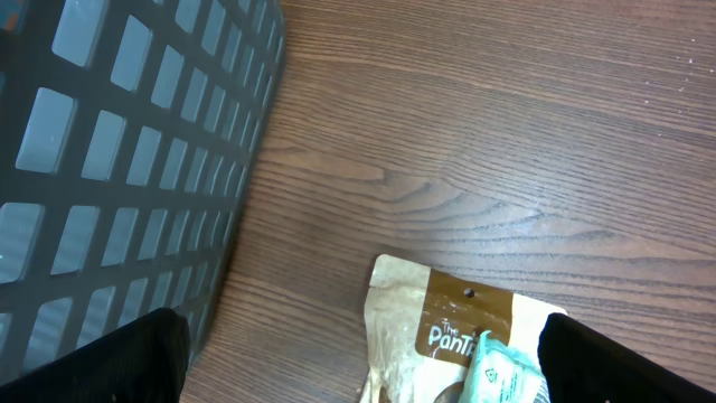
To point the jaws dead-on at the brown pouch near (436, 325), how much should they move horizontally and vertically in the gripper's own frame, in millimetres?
right 59 mm, down 129 mm
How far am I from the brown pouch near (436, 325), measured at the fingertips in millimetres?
194 mm
